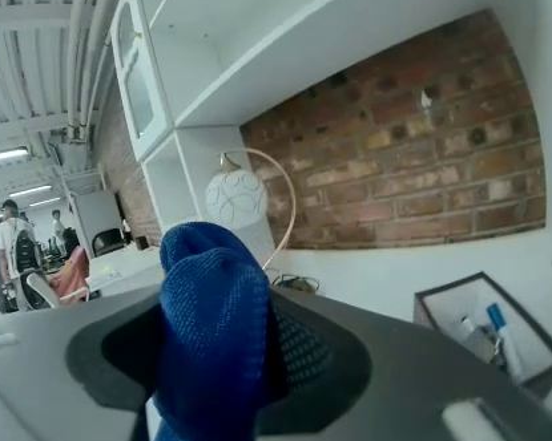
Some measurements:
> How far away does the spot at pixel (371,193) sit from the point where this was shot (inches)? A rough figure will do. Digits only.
21
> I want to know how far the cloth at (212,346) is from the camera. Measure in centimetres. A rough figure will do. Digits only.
7
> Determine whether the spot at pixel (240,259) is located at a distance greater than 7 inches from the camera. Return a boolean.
False
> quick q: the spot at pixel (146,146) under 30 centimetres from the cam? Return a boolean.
False
